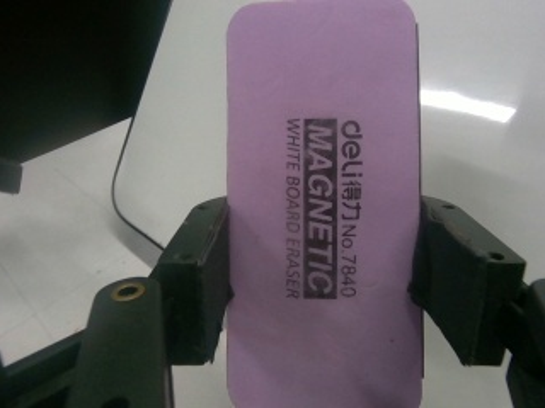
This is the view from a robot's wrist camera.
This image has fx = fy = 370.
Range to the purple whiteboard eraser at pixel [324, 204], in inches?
Looks like 3.4 in.
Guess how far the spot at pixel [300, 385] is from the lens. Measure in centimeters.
The spot at pixel [300, 385] sits about 9.0 cm away.
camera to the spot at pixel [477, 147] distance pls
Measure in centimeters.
It's about 15.7 cm away.
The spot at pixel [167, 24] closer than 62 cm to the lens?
yes
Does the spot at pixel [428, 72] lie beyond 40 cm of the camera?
no
